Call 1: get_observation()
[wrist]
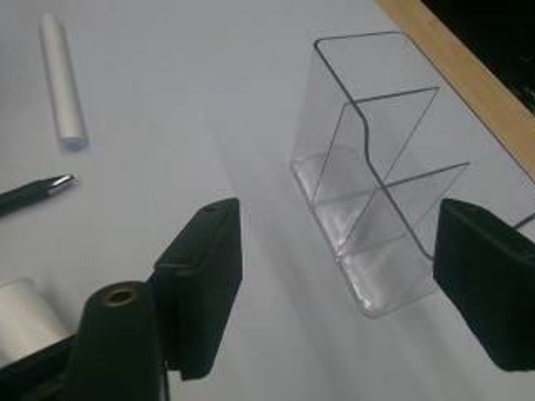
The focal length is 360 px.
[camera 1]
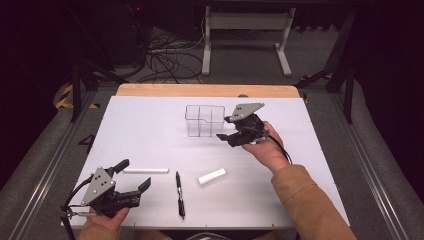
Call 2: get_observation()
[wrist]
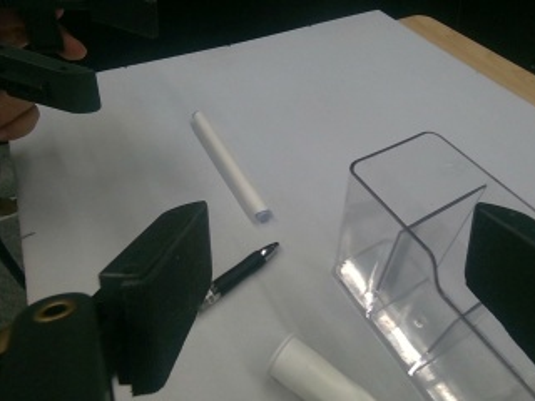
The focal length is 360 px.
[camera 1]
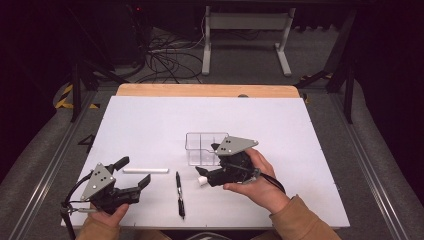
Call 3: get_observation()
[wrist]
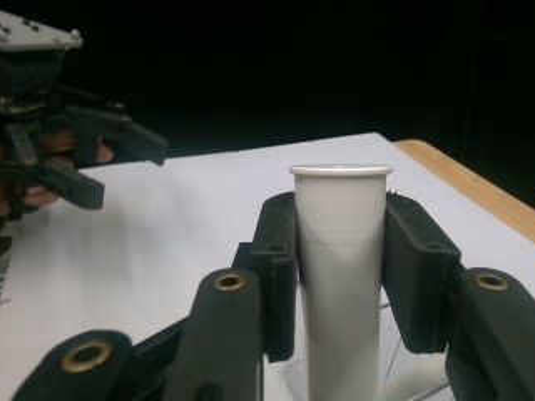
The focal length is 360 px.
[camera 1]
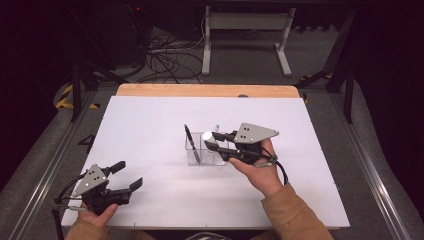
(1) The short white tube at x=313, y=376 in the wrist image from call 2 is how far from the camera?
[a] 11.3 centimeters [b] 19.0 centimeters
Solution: b
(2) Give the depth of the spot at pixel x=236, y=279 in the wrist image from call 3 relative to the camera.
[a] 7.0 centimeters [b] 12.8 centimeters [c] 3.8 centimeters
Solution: a
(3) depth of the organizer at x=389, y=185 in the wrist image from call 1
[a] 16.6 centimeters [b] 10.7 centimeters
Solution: a
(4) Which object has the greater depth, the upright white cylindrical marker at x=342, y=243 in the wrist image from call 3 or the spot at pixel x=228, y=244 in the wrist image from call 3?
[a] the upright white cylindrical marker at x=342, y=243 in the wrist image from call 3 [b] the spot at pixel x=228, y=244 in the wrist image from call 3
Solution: b
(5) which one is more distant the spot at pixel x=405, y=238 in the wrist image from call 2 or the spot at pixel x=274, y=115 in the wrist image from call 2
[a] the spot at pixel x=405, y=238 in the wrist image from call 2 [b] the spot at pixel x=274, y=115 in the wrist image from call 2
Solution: b
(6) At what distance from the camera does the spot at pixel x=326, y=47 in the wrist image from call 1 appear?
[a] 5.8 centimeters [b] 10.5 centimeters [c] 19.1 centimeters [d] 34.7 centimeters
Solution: c
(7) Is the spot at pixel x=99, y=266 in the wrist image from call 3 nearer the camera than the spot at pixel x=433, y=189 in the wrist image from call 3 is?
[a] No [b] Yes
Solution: b
